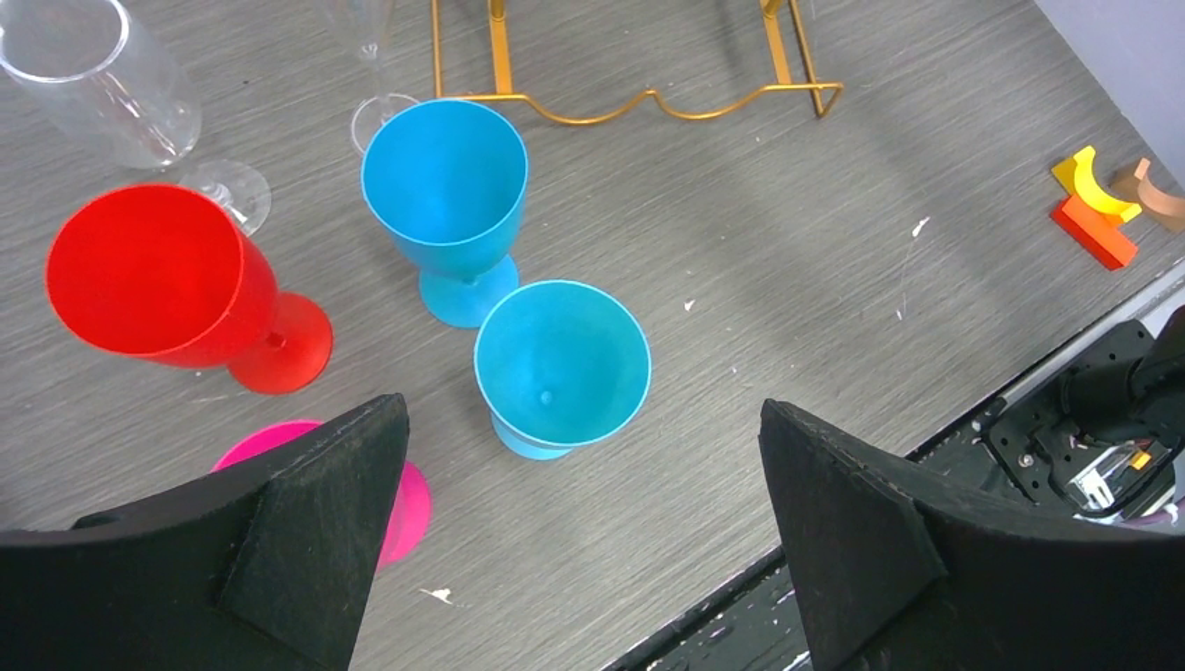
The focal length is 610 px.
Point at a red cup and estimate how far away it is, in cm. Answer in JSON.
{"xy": [166, 297], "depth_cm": 33.5}
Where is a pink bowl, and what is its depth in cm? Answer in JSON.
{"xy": [412, 506], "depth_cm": 40.0}
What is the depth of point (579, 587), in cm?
41.9
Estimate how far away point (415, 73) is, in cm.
50.3
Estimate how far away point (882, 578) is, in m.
0.09
